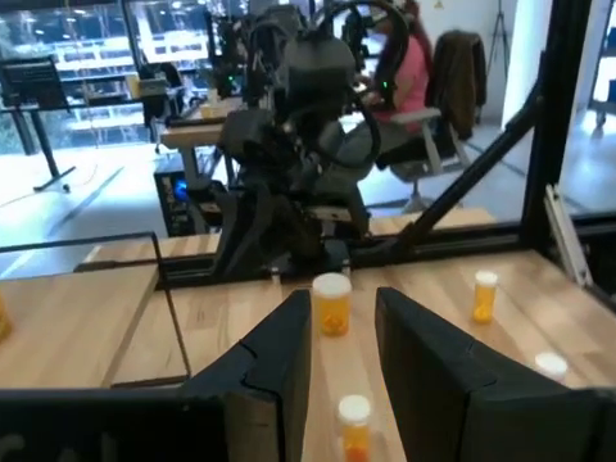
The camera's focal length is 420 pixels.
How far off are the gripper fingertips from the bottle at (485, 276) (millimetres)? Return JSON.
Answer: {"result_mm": 448}
